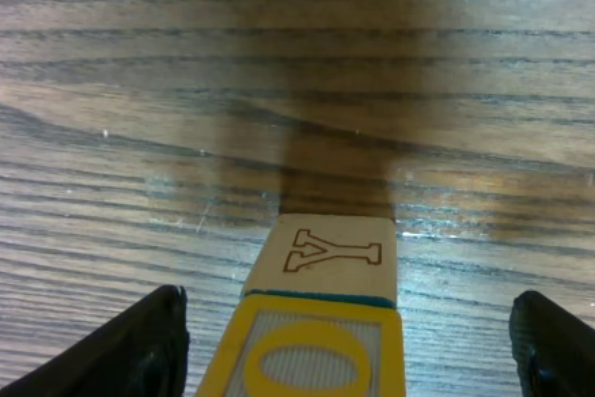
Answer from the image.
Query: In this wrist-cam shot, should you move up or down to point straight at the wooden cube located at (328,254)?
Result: up
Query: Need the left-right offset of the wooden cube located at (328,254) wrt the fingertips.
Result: left: 0.7 centimeters
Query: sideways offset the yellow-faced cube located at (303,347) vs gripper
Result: left: 0.9 centimeters
